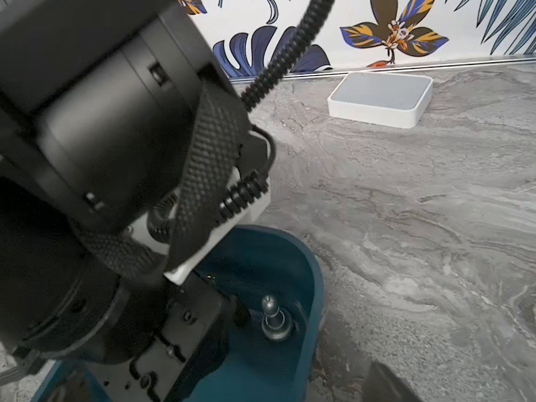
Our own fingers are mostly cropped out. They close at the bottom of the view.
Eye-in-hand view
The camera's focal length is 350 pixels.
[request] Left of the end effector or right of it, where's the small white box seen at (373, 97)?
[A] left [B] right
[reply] B
